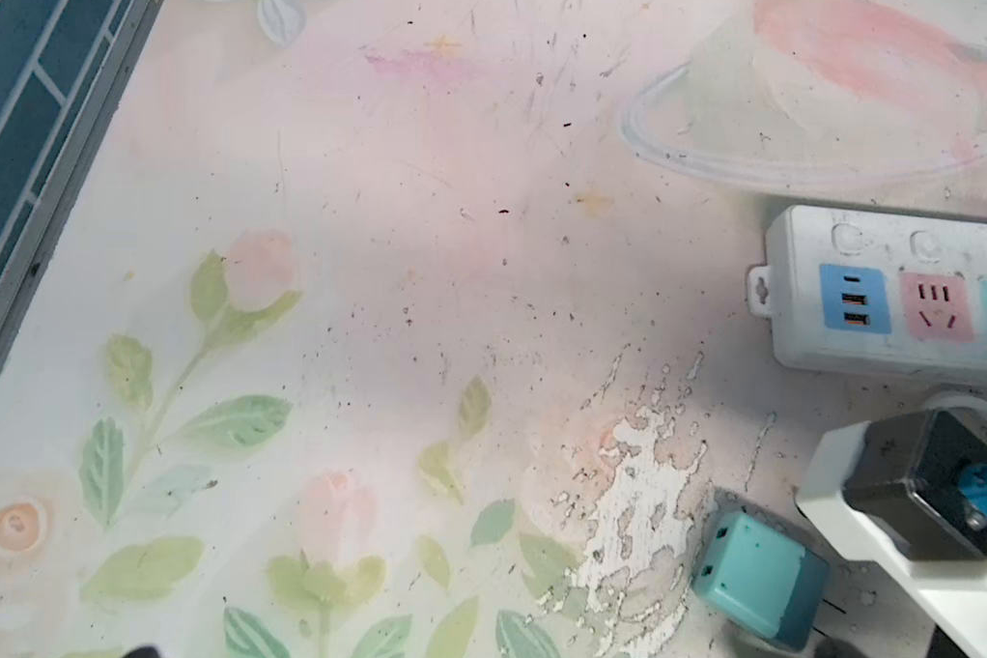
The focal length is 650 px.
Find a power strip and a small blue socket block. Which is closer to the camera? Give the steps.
Power strip: pixel (916, 297), depth ≈ 33.8 cm
Small blue socket block: pixel (762, 578), depth ≈ 29.1 cm
Depths: 29.1 < 33.8
Answer: small blue socket block
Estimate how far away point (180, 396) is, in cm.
33.6
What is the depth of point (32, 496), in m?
0.317
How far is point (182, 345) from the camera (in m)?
0.346
